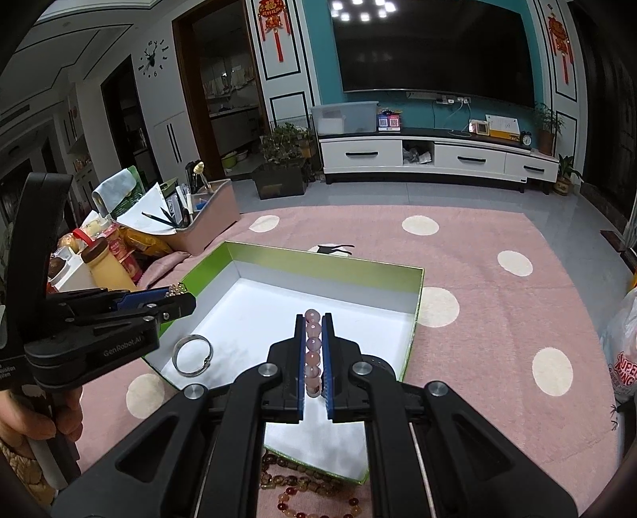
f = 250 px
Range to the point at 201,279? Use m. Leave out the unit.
0.31
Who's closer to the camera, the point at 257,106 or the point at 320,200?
point at 320,200
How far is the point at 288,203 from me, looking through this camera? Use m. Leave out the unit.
1.71
